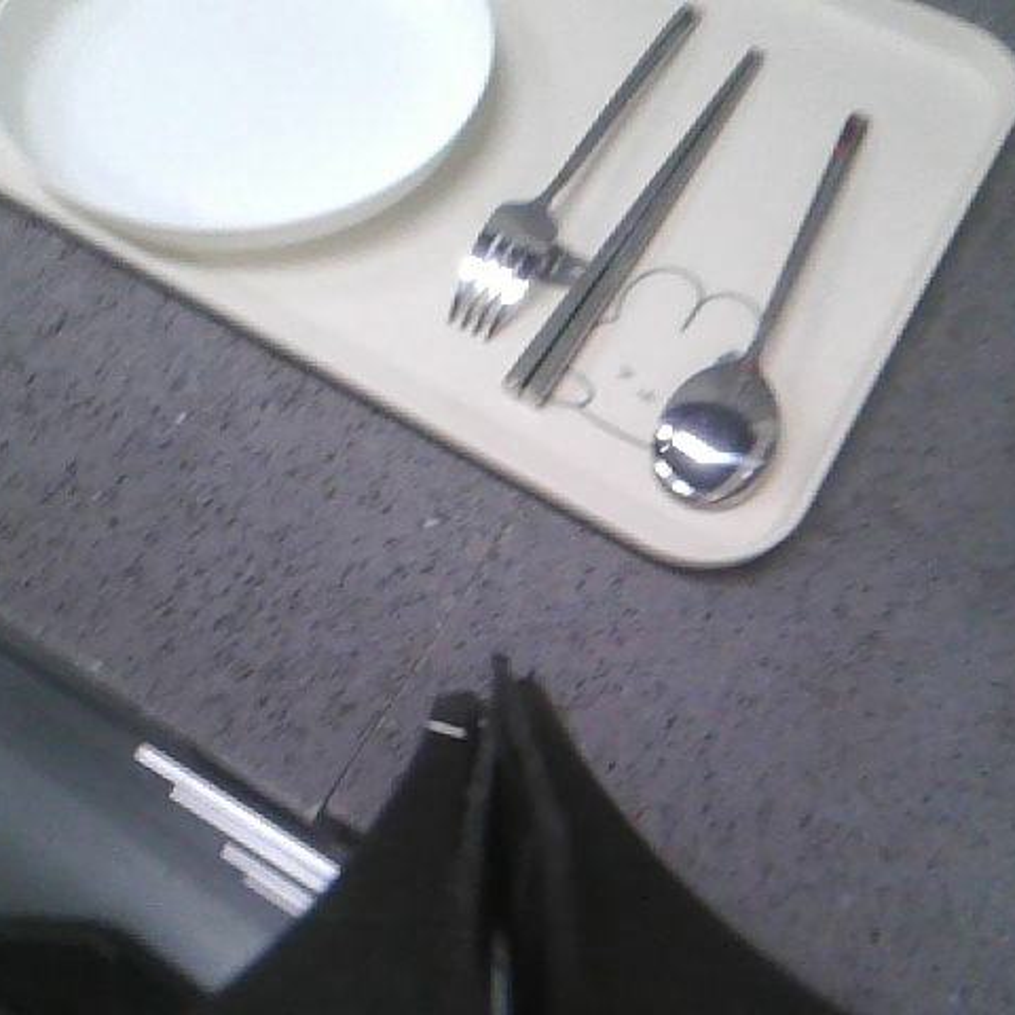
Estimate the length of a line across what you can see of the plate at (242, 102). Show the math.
True span ≈ 16.7 cm
Edge pixels: (3, 125), (468, 125)
Apparent span = 468 - 3 = 465 px
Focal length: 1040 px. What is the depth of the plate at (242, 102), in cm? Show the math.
Depth = focal length * true span / apparent span = 1040 * 16.7 / 465 = 37.4 cm
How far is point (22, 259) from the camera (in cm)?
36.2
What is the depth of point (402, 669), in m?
0.294
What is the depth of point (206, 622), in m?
0.300
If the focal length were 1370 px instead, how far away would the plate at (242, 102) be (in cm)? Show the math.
Depth = focal length * true span / apparent span = 1370 * 16.7 / 465 = 49.2 cm
